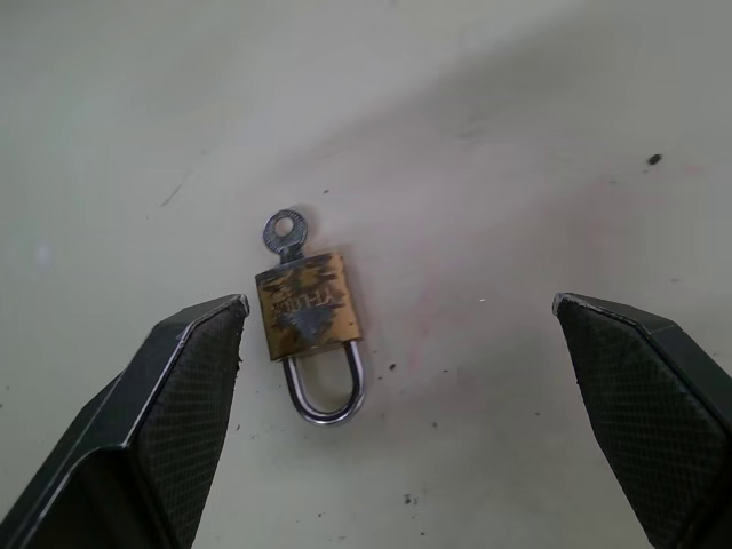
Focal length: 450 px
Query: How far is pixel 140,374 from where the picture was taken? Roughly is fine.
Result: 0.06 m
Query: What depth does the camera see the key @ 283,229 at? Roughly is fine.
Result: 0.13 m
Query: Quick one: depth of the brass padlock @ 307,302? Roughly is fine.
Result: 0.11 m
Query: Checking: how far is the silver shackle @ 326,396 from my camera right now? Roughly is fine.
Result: 0.11 m
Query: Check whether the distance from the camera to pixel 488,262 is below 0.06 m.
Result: No
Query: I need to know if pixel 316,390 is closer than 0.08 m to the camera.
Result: No
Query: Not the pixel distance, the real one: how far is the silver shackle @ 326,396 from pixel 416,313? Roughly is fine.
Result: 0.03 m
